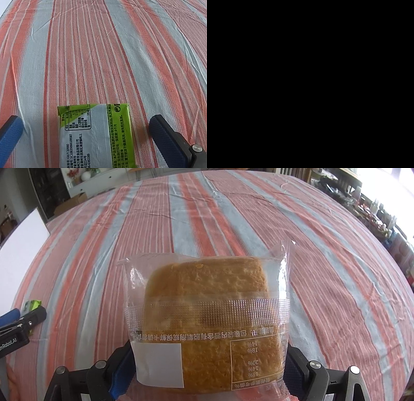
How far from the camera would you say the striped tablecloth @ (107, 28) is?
17.9 cm
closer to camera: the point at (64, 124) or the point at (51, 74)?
the point at (64, 124)
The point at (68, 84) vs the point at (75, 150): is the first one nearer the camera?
no
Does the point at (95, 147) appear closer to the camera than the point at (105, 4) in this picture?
yes
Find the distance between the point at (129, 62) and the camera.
15.2 cm
